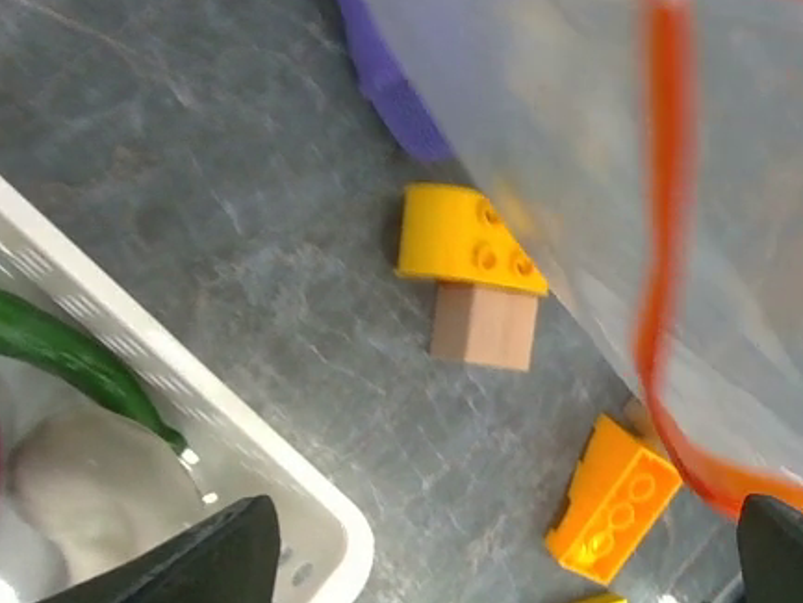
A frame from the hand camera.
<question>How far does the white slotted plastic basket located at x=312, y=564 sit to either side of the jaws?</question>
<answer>Left by 5.8 centimetres.</answer>
